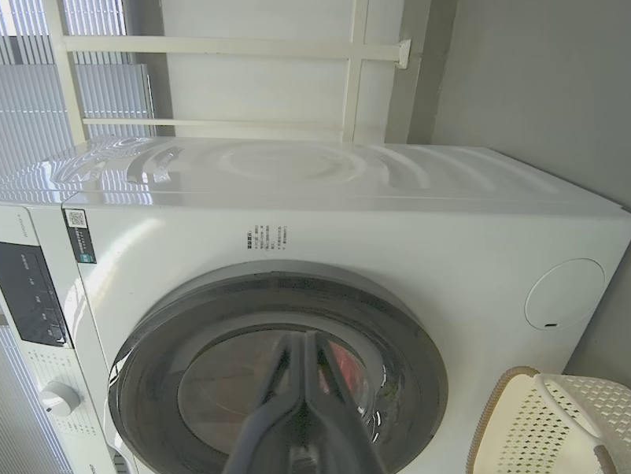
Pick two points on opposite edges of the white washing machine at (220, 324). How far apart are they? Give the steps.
True size ≈ 74.7 cm
Edges: (11, 324), (586, 324)
Size in pixels = 586 − 11 = 575 px
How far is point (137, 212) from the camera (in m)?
0.393
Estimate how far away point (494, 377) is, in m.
0.532
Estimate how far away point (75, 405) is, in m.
0.535
